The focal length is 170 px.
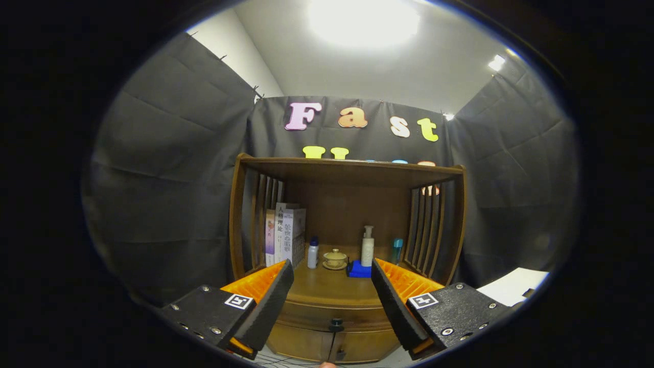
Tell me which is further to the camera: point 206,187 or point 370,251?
point 206,187

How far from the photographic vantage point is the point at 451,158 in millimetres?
1168

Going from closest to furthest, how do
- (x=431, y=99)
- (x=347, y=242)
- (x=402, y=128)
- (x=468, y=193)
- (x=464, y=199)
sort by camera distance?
1. (x=464, y=199)
2. (x=347, y=242)
3. (x=468, y=193)
4. (x=402, y=128)
5. (x=431, y=99)

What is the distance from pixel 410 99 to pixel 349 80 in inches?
36.75

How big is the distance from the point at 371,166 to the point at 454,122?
1.511 m

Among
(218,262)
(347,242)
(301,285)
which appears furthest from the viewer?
(218,262)

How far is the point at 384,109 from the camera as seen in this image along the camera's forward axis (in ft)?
4.130

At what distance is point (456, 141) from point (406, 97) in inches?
52.19

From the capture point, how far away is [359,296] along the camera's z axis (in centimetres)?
35.3

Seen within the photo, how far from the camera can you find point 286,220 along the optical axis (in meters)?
0.486

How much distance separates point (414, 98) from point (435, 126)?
43.64 inches

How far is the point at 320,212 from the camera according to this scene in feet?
2.180

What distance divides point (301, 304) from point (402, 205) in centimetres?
55.9

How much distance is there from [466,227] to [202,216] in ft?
5.574

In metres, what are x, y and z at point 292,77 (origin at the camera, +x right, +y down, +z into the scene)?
(-0.606, -1.974, 1.939)

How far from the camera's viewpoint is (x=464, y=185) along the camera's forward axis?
308 millimetres

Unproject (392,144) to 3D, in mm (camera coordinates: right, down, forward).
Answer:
(464, -404, 1186)

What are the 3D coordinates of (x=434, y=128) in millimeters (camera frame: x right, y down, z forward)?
(943, -654, 1225)

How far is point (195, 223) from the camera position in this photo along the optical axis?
66.5cm

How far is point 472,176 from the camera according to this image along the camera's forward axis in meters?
0.945

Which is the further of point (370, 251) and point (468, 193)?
point (468, 193)

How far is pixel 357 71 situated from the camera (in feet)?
5.677

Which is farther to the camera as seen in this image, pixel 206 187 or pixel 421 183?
pixel 206 187
